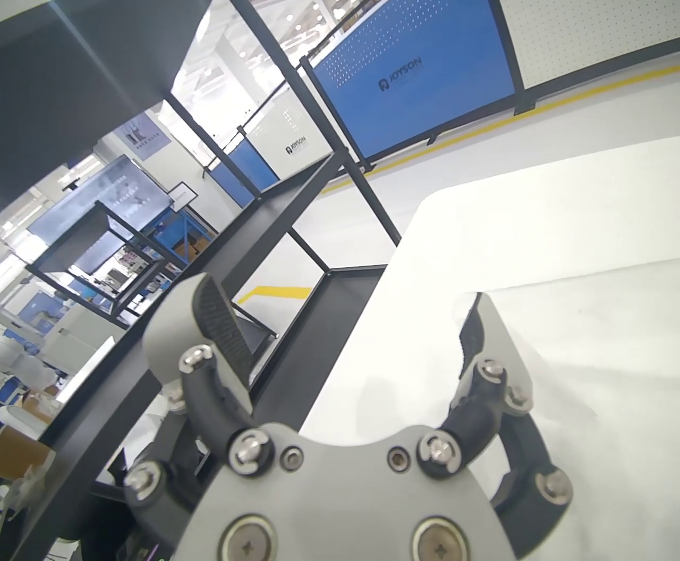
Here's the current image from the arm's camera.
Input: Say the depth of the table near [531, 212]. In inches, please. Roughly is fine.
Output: Its depth is about 10 in.
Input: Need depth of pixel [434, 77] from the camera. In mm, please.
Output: The camera is 1761 mm from pixel [434, 77].
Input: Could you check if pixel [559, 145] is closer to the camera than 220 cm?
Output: Yes
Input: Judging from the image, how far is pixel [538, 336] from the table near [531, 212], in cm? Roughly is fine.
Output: roughly 14 cm
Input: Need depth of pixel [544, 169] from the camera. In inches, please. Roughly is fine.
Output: I'd estimate 11 in.
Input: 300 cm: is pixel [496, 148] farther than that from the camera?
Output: No
